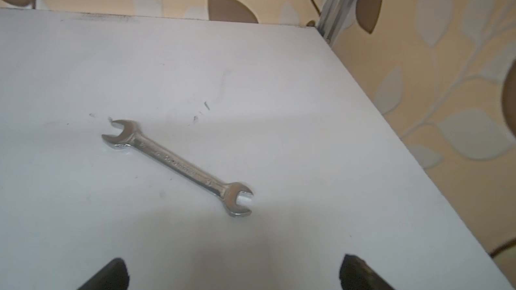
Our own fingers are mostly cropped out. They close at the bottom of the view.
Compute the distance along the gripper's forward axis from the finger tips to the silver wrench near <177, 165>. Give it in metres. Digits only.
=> 0.101
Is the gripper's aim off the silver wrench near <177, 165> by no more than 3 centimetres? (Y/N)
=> N.
